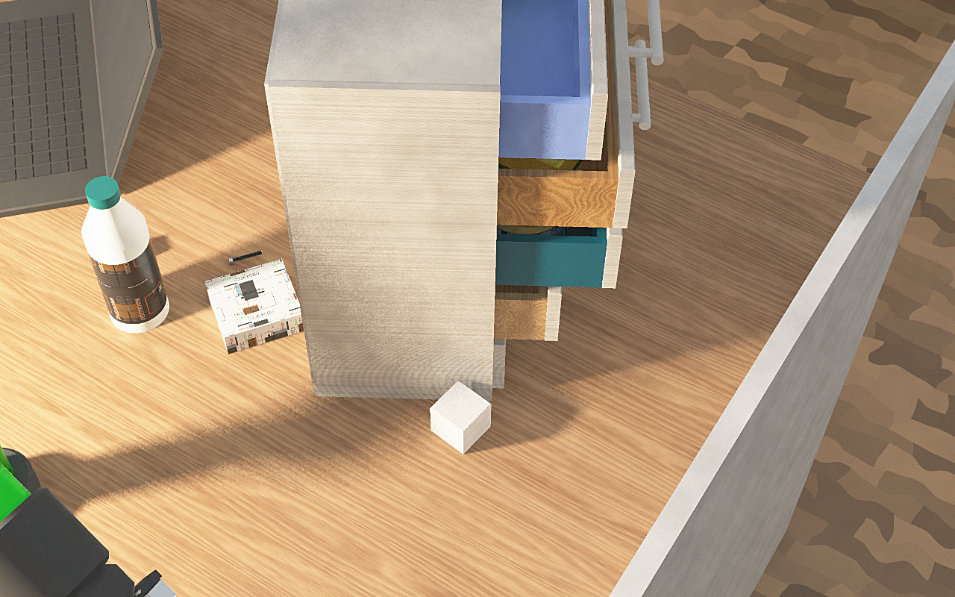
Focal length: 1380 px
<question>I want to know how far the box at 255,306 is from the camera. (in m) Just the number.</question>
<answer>1.39</answer>
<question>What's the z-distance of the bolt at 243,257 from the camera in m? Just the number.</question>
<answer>1.46</answer>
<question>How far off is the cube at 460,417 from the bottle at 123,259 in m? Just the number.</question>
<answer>0.35</answer>
